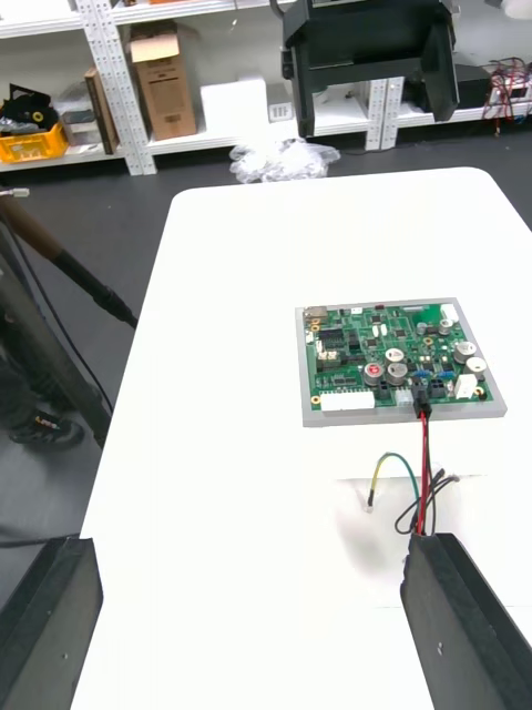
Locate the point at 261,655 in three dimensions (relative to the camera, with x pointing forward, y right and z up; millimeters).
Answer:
(427, -1, -300)

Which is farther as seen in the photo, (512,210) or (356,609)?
(512,210)

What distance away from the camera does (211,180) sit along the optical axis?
2.559m

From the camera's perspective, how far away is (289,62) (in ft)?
1.035

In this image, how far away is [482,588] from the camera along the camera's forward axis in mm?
81

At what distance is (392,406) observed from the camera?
0.431 metres

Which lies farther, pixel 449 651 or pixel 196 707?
pixel 196 707

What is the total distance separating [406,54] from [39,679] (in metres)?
0.405

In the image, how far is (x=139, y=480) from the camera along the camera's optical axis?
0.564 metres

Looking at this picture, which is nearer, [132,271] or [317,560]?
[317,560]

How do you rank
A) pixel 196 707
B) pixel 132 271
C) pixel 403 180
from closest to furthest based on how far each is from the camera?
pixel 196 707
pixel 403 180
pixel 132 271

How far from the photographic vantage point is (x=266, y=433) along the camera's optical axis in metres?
0.598

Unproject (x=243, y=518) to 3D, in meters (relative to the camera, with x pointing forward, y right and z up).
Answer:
(0.520, -0.023, -0.198)

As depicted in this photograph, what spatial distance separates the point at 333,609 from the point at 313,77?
49.6 cm

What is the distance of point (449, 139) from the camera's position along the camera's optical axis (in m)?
2.641

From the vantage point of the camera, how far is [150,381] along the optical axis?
0.675m

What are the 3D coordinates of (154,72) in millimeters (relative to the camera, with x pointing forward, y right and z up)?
(2277, -569, 1486)

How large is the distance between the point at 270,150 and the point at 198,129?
45.7cm

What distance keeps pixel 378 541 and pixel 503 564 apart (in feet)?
0.431

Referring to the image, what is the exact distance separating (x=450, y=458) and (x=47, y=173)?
3122 millimetres

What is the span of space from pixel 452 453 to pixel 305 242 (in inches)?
20.30

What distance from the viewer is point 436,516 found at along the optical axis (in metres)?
0.502

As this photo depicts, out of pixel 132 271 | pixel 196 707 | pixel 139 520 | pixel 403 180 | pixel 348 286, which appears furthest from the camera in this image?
pixel 132 271
